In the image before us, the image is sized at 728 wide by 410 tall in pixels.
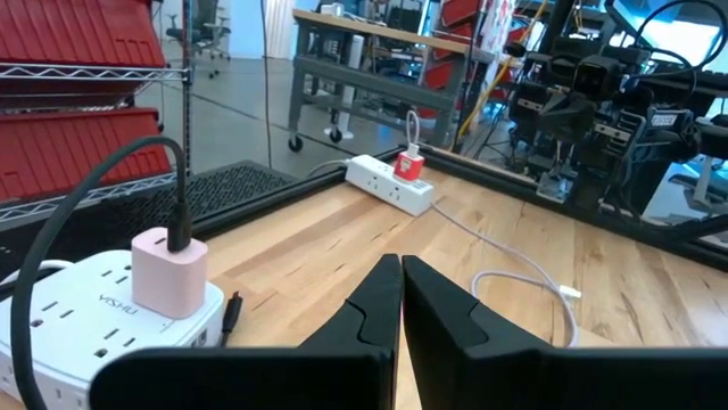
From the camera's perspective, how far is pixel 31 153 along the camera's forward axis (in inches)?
37.46

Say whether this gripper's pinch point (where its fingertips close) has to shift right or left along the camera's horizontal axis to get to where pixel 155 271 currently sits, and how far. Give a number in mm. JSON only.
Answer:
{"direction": "left", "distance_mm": 132}

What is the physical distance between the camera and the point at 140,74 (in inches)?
40.99

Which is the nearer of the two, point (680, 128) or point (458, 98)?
point (680, 128)

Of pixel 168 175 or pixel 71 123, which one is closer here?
pixel 71 123

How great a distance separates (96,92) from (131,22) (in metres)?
0.235

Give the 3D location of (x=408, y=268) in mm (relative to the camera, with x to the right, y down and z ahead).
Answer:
(11, 15, 93)

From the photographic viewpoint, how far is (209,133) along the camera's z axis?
2.659 m

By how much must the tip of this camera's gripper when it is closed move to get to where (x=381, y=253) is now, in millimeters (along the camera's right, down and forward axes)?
(7, 33, 326)

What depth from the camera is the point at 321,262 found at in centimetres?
39.5

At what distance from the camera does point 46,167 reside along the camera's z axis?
3.188ft

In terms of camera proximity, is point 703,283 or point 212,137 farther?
point 212,137

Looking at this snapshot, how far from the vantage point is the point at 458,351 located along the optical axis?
58mm

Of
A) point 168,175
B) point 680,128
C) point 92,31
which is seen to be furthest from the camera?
point 168,175

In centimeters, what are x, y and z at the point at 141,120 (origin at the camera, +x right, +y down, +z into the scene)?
(-73.0, -28.8, 118.4)

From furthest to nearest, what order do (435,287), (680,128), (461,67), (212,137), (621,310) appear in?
(212,137), (461,67), (680,128), (621,310), (435,287)

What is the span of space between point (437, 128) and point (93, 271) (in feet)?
7.055

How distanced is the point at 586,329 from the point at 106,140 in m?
1.282

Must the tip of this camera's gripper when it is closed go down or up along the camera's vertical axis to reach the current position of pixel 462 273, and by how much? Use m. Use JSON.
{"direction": "down", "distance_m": 0.057}

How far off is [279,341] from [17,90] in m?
1.093

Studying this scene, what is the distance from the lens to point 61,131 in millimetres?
1009

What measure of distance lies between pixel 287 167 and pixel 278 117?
108.3 centimetres

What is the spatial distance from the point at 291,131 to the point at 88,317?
8.844 ft

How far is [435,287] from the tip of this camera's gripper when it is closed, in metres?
0.029

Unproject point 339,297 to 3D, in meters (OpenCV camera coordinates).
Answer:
(-0.026, 0.084, 0.351)

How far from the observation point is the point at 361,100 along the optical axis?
2922 mm

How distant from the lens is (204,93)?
3509mm
